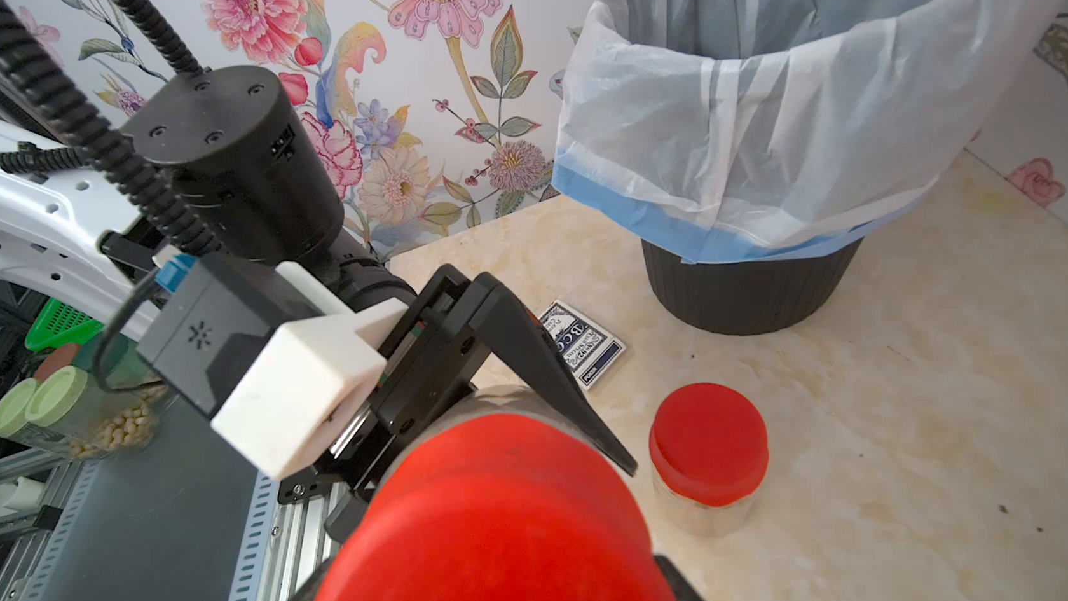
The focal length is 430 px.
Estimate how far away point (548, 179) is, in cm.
70.4
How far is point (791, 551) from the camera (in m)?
0.33
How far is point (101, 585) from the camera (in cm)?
55.1
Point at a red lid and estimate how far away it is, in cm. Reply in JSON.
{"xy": [706, 434], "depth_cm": 27.4}
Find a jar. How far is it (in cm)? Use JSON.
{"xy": [105, 420], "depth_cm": 63.7}
